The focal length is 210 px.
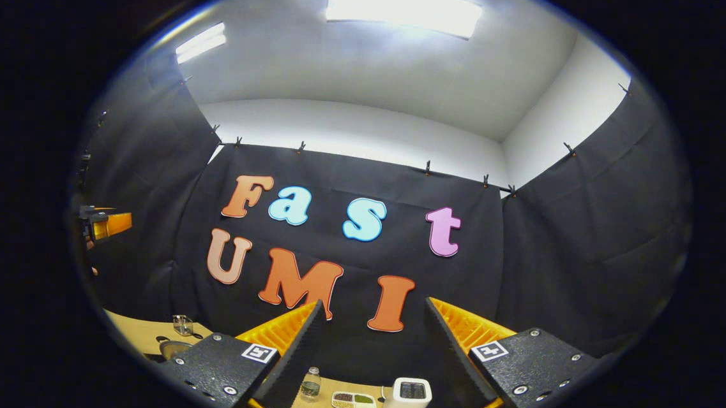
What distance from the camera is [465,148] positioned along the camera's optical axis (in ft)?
7.028

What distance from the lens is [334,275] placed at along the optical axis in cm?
80.3

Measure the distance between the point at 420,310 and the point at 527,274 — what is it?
0.512 metres

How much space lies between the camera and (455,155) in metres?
2.075

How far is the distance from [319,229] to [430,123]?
2.210 m

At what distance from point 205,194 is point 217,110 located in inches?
105.47

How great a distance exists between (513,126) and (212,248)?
319.7 cm

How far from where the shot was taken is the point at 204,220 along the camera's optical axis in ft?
3.001

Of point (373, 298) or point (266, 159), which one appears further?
point (266, 159)

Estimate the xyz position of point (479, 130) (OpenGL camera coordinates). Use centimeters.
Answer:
(150.1, 111.7, -220.7)

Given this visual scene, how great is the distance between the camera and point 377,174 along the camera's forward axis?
1089 mm

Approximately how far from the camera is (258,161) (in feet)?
3.802

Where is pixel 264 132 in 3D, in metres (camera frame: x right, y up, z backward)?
(-1.186, 0.968, -2.105)

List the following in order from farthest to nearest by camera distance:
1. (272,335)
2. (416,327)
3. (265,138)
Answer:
(265,138) → (416,327) → (272,335)

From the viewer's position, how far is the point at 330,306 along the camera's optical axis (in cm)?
74.2

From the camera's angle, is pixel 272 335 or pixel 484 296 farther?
pixel 484 296

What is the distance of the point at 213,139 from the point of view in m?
1.117

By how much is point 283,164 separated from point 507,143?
8.307ft

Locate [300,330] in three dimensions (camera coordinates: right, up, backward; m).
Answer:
(-0.039, -0.086, -0.098)

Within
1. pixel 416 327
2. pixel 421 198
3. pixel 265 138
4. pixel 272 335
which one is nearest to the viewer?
pixel 272 335

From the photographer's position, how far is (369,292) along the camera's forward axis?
0.772 metres

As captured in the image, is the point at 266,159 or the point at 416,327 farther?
the point at 266,159

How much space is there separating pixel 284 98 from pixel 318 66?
836 mm
